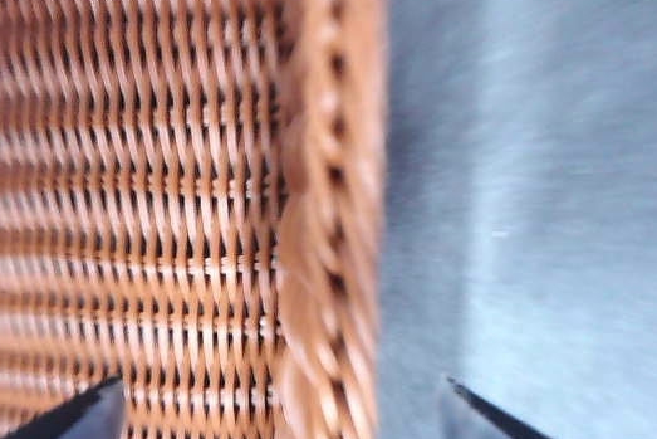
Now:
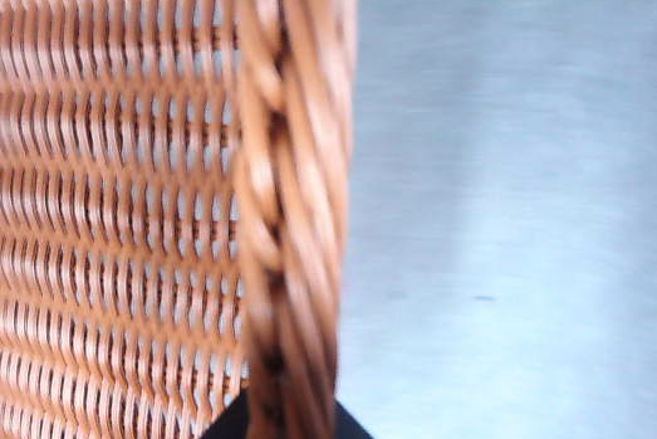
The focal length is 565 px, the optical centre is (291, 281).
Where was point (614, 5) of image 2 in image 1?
out of view
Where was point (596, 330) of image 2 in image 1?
out of view
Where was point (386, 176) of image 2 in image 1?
[423, 353]
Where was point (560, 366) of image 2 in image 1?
out of view
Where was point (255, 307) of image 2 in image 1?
moved
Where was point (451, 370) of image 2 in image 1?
out of view
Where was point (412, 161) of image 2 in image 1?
[476, 325]
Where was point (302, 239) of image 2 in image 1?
moved
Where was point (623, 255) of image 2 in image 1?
out of view
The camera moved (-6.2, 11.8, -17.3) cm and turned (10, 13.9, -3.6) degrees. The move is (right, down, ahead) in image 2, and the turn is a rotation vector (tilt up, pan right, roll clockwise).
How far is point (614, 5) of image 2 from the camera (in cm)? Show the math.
Same point in image 1: out of view, so can't triangulate
Estimated depth ≈ 33.8 cm
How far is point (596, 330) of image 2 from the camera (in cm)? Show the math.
Same point in image 1: out of view, so can't triangulate
Estimated depth ≈ 34.7 cm
